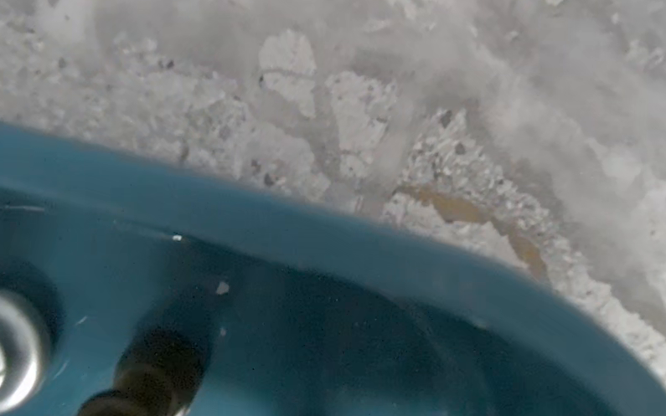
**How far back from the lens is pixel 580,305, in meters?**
0.127

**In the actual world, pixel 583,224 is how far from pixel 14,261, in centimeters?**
12.2

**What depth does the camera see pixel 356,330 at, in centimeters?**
11.9

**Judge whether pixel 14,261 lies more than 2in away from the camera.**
yes

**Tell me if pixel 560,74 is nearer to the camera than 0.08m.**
no

